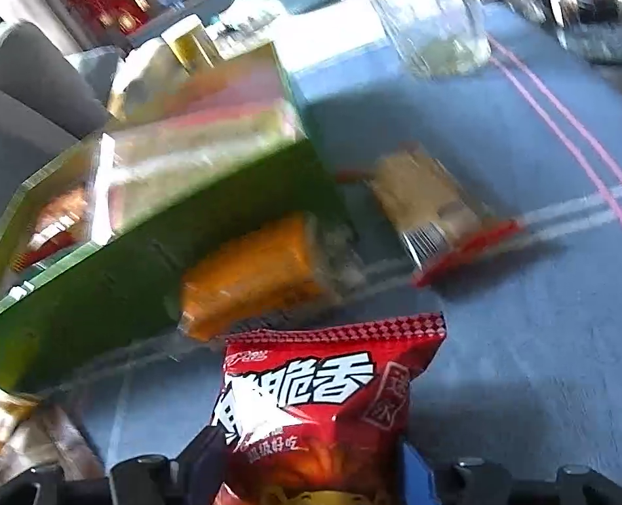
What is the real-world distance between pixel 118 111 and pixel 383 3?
2.199 ft

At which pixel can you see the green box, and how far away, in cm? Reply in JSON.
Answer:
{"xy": [120, 306], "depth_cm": 25.5}

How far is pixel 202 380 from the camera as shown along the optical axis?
0.228 metres

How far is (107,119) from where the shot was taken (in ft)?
2.422

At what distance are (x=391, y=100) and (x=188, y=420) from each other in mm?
258

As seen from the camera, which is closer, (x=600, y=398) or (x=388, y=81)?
(x=600, y=398)

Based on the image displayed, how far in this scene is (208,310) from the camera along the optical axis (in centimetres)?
21.3

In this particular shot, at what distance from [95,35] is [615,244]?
2569 mm

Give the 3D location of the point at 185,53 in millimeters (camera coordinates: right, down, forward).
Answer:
(-255, -421, 937)

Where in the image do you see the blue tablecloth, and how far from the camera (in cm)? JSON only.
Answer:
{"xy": [566, 378], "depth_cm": 15.3}

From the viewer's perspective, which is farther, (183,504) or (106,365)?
(106,365)

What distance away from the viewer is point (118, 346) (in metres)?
0.273

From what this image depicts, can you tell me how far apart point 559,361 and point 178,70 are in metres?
1.083

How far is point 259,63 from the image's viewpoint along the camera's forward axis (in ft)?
1.227

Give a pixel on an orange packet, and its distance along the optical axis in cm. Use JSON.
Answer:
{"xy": [252, 280], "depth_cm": 21.1}

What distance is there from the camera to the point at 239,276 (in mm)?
216

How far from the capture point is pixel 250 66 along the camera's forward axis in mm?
375

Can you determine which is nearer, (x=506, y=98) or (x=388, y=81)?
(x=506, y=98)

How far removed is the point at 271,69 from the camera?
0.377 meters

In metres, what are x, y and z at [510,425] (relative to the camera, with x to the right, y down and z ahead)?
(0.070, 0.058, 0.151)

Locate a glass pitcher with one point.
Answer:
(435, 11)
